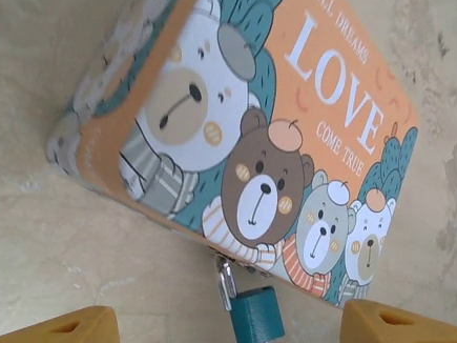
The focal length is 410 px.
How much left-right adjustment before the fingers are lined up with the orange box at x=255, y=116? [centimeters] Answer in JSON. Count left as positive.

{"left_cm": -1.1}

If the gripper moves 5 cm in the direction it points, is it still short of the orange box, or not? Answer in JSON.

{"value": true}

